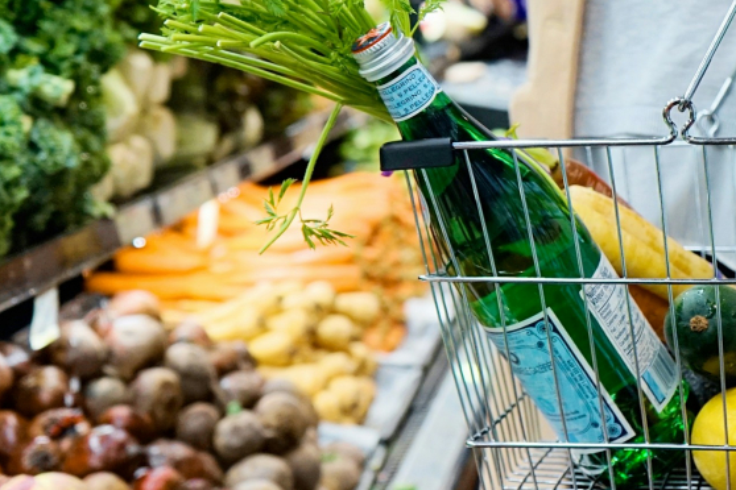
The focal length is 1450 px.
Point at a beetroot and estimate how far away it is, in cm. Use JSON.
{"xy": [103, 452], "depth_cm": 131.9}
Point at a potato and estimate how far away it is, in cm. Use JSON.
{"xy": [300, 377], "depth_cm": 178.1}
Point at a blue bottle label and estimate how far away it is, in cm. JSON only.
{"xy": [632, 336], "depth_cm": 80.3}
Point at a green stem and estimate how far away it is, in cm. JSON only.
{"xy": [306, 179], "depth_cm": 77.5}
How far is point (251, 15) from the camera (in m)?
0.804
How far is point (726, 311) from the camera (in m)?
0.847
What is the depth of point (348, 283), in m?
2.060
